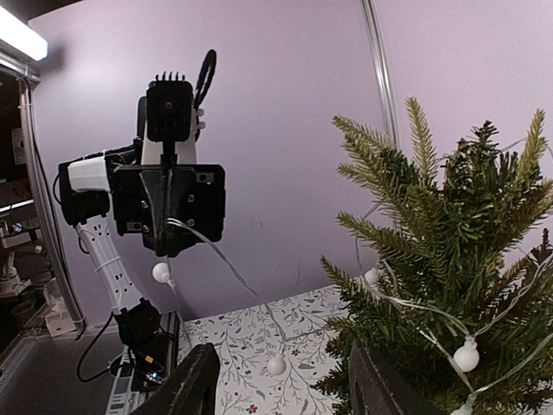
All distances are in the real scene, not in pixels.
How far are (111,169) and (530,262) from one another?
1.587 feet

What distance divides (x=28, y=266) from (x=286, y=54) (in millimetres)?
1432

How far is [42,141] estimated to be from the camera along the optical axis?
60.2cm

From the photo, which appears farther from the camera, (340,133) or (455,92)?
(340,133)

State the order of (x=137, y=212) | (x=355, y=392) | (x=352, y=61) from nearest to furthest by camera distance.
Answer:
(x=355, y=392) < (x=137, y=212) < (x=352, y=61)

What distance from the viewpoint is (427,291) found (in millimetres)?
208

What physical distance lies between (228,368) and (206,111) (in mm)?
604

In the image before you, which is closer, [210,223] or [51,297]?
[210,223]

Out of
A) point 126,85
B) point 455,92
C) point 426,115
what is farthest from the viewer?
point 426,115

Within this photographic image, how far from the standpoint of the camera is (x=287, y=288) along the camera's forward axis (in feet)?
2.774

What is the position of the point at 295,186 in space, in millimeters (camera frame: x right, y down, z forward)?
(49, -54, 807)

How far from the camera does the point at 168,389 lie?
0.064 m

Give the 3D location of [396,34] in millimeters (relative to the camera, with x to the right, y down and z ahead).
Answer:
(341, -496, 706)

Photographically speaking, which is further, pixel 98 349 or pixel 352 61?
pixel 352 61

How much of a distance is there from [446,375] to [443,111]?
65.3 cm

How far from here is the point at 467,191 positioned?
0.506ft

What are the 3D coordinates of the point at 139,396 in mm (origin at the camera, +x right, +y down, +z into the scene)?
(-265, 364, 440)

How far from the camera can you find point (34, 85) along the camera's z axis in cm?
56.0

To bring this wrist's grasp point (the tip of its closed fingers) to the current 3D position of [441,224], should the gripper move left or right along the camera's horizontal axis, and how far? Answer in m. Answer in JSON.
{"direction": "right", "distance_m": 0.103}

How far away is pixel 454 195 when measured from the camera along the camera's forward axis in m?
0.160

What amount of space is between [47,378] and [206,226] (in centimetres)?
64.7

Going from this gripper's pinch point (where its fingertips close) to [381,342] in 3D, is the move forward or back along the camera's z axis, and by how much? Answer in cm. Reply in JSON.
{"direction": "forward", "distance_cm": 9.6}

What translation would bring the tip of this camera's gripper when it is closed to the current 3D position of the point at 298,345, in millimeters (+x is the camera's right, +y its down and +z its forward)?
(41, 238, 475)

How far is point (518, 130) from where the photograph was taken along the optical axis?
0.442m

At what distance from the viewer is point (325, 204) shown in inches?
32.96

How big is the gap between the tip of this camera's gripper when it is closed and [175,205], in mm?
136

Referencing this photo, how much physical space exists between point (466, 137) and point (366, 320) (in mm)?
561
